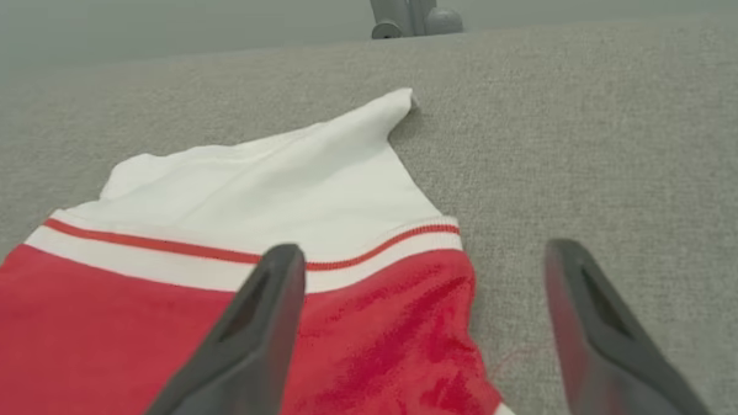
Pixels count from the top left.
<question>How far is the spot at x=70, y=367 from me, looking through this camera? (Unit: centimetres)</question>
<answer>Estimated at 18.6 centimetres.</answer>
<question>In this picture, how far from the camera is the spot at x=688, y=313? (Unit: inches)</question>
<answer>I'd say 6.3 inches.</answer>
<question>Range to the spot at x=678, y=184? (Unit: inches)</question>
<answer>It's 7.7 inches away.</answer>
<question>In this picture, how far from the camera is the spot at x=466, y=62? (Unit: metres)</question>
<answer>Roughly 0.304 metres.</answer>
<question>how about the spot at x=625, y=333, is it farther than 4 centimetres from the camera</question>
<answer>yes</answer>
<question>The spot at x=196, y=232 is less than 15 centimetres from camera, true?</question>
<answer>no</answer>
